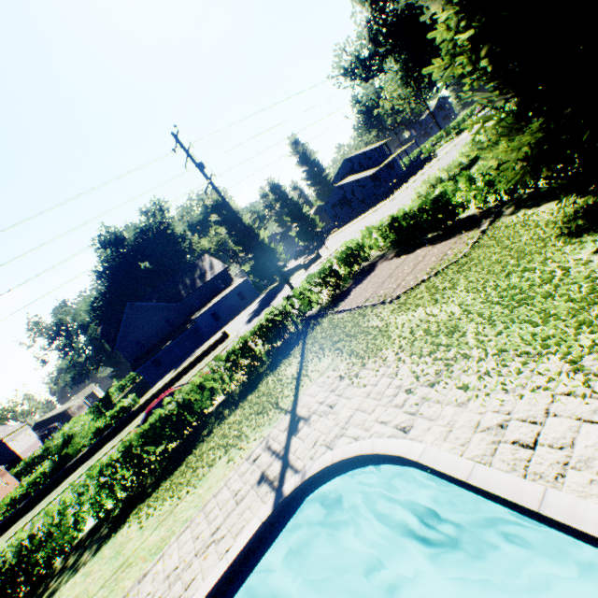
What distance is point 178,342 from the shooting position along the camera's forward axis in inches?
1822

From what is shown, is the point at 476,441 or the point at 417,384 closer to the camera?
the point at 476,441

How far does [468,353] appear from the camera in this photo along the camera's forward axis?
6102 mm

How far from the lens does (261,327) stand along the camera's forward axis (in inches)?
563

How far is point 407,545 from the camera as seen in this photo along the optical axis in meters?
6.45

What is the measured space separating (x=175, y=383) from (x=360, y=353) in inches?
908

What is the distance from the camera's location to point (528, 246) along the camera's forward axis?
7988mm

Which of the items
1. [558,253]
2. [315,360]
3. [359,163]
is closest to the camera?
[558,253]

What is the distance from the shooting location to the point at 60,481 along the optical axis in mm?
22719

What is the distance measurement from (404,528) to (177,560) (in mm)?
4975

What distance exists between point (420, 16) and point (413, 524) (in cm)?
2594

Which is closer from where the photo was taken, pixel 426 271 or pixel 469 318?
pixel 469 318

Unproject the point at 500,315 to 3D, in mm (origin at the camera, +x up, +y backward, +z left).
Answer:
(-348, -6359, -4283)

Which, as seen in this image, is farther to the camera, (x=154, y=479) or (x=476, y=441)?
(x=154, y=479)

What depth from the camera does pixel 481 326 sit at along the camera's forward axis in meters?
6.55

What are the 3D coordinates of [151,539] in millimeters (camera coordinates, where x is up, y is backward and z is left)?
(-6434, -7996, 3936)

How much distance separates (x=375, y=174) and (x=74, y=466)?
5748 cm

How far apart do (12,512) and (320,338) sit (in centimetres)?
2687

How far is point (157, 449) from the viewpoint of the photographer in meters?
12.7

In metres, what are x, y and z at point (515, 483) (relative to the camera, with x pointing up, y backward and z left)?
(-2.25, -3.64, -2.63)

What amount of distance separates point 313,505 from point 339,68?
98.7 feet

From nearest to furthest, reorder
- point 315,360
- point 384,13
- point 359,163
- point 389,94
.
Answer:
point 315,360
point 384,13
point 359,163
point 389,94

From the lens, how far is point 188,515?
25.7 feet
